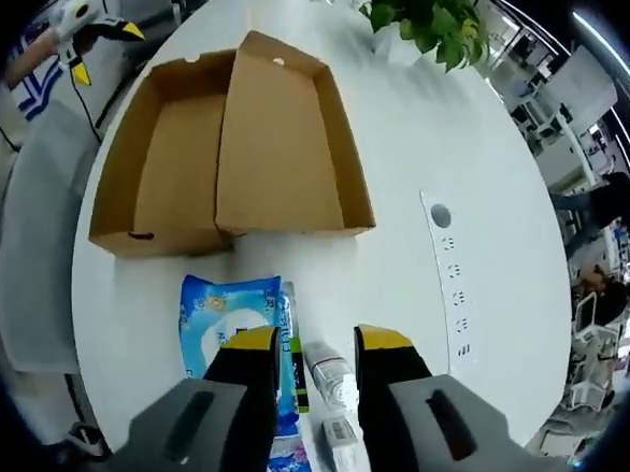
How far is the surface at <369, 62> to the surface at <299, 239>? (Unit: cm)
Somewhere around 46.8 centimetres.

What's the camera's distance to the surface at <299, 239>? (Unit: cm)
Looks like 26.8 centimetres.

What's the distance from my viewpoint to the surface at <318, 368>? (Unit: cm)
Close to 15.2 centimetres.

